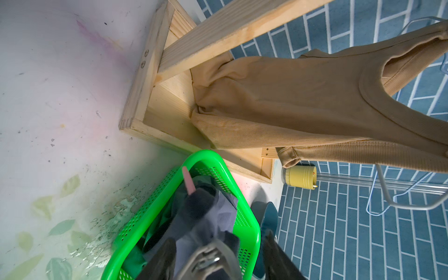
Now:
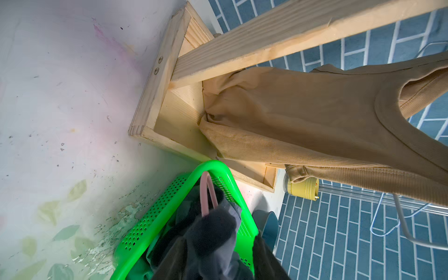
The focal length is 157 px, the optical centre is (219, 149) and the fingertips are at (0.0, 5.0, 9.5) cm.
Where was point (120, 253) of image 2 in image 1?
[116, 244]
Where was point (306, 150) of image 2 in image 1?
[293, 132]
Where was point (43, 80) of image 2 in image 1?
[27, 77]
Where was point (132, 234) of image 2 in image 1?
[128, 226]
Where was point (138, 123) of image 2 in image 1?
[128, 116]
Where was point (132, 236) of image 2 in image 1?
[128, 227]
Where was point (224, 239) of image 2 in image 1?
[210, 206]
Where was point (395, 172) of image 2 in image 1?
[377, 143]
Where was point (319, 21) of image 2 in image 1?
out of view
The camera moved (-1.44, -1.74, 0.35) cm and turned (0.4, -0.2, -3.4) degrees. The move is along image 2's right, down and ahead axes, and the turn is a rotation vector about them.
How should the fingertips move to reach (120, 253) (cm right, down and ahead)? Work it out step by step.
Same point in image 1: (116, 244)
Lens distortion: small, but non-square pixels can throw off triangulation
Estimated depth ~ 23.8 cm
Right of the camera ~ -15.0 cm
Down from the camera ~ 14.6 cm
Offset = (right, down, depth) - fingertips = (-15.0, 14.6, 23.8) - (0.0, 5.0, 9.5) = (-15.0, 9.6, 14.3) cm
Is that point where the fingertips would close? no
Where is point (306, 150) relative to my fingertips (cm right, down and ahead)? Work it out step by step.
Same point in image 1: (293, 132)
Lens distortion: small
Without the rotation = (293, 132) rotated by (-0.4, 0.2, 3.4) degrees = (294, 138)
Shift in x = 294 - 306 = -12 px
Pixels from centre = 294 - 219 = 75 px
Depth = (focal length * move right - pixels from centre * move ahead) / shift = (157 * (-1.44) - 75 * 0.35) / (-12) = (-226.08 - 26.25) / (-12) = -252.33 / (-12) = 21.0 cm
Right of the camera = (x - centre x) * depth / focal length = (306 - 219) * 21.0 / 157 = 11.6 cm
Down from the camera = (y - centre y) * depth / focal length = (150 - 149) * 21.0 / 157 = 0.1 cm
Offset = (right, down, depth) - fingertips = (11.6, 0.1, 21.0) - (0.0, 5.0, 9.5) = (11.6, -4.9, 11.5) cm
Is that point where the fingertips would close? no
